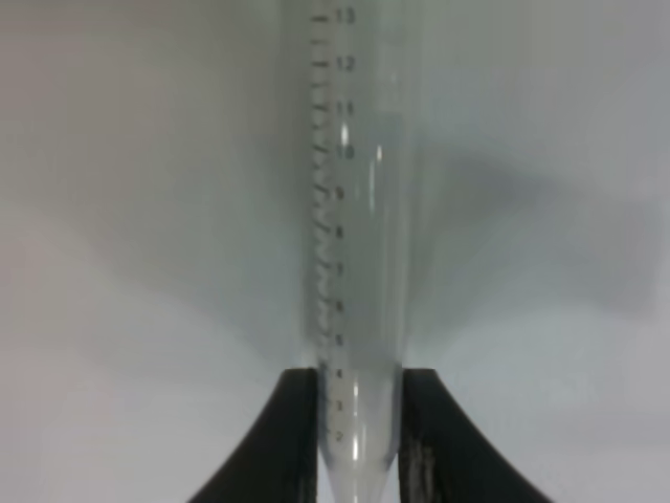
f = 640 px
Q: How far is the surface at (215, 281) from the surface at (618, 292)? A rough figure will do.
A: roughly 8 cm
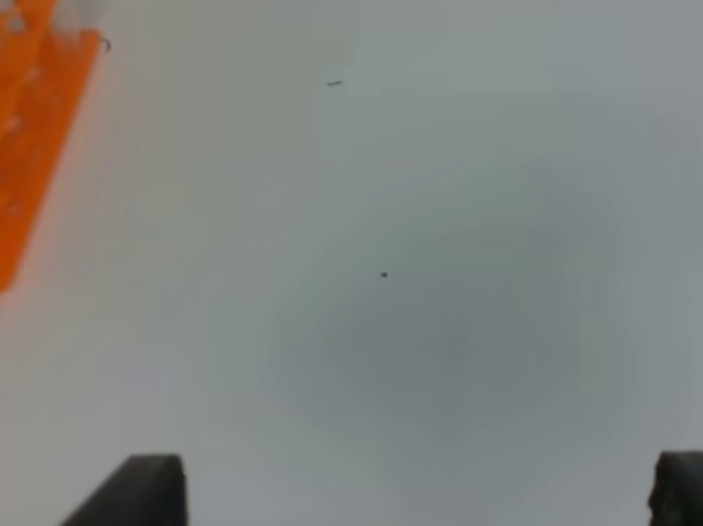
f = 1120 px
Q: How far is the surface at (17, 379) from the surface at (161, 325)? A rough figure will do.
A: roughly 6 cm
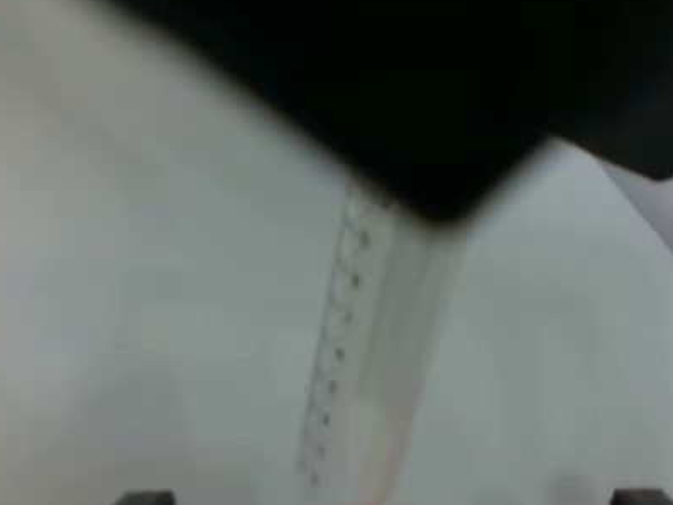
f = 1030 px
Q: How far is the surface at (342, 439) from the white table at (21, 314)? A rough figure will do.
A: roughly 13 cm
